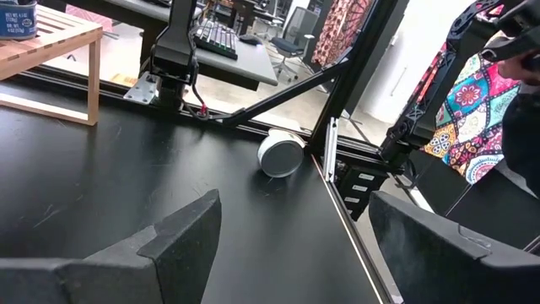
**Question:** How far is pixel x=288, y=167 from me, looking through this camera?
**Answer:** 21.0 inches

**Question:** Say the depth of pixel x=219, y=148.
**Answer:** 21.8 inches

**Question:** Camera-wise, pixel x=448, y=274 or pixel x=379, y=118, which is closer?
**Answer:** pixel x=448, y=274

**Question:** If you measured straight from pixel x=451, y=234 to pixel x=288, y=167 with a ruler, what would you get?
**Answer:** 18.3 inches

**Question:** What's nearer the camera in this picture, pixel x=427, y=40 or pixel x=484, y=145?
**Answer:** pixel x=484, y=145

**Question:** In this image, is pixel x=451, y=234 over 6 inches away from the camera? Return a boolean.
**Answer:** false

